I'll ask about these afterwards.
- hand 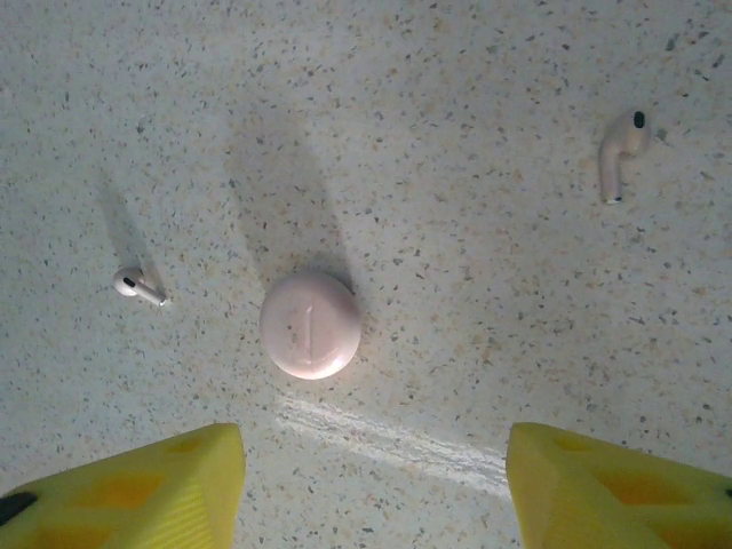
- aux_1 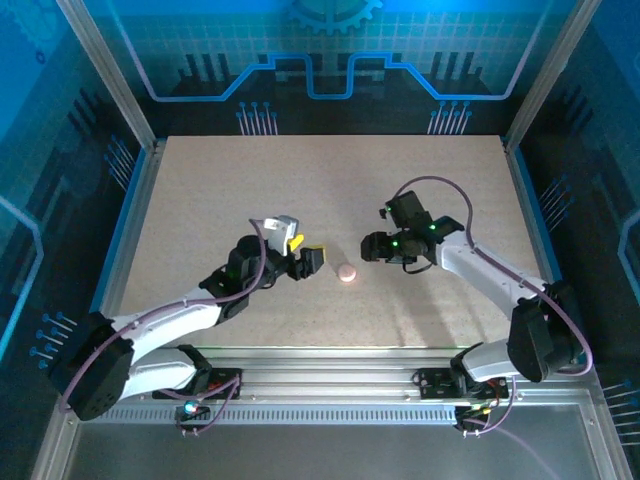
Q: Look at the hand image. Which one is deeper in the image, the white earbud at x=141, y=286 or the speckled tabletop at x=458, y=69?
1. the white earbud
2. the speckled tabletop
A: 1
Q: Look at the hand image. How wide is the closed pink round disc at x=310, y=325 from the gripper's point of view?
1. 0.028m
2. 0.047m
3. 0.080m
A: 2
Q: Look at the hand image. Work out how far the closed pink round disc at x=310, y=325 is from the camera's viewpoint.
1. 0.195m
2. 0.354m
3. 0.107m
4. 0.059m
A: 1
